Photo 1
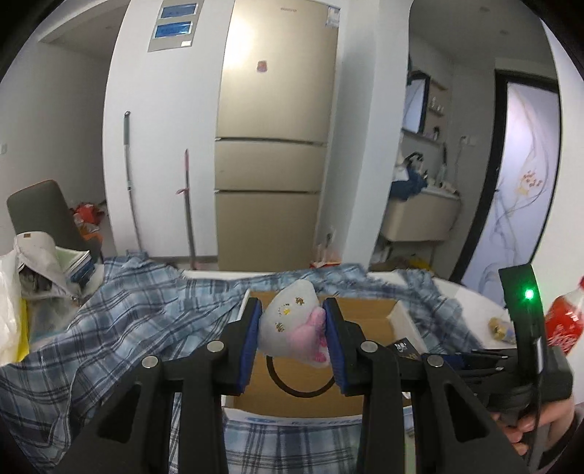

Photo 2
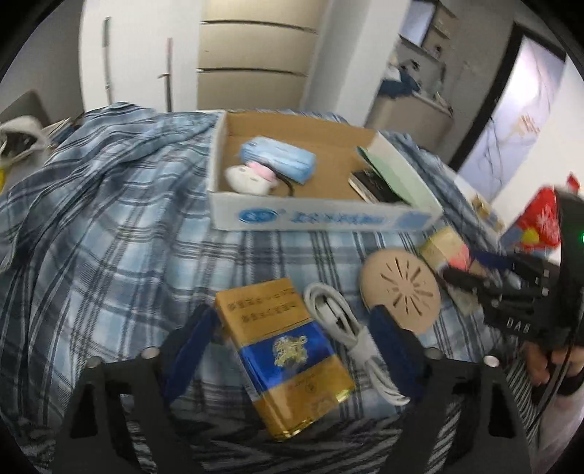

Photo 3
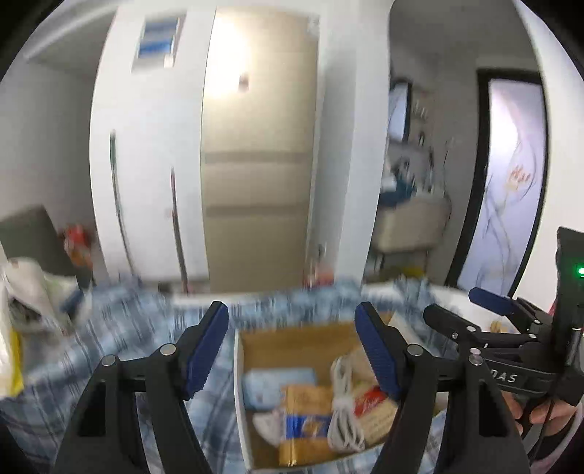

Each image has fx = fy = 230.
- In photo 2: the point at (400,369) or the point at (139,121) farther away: the point at (139,121)
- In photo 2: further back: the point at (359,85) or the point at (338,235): the point at (359,85)
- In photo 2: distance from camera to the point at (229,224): 17.2 centimetres
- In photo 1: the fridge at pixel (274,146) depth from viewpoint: 95.1 centimetres
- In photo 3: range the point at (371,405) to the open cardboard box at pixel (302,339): 13.5 centimetres
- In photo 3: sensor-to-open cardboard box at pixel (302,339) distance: 29.5 centimetres
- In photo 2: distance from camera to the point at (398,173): 27.8 centimetres
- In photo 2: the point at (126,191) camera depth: 18.7 centimetres
